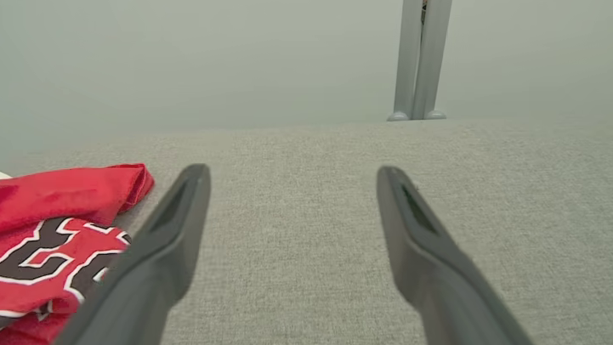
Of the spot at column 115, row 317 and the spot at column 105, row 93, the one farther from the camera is the spot at column 105, row 93.
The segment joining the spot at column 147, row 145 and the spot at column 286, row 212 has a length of 0.191 metres.
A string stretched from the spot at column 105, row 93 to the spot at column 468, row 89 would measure 0.641 metres.
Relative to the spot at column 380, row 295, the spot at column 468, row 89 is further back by 0.496 metres.
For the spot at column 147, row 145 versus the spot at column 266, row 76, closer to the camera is the spot at column 147, row 145.
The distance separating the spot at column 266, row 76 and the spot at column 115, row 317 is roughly 0.674 metres.
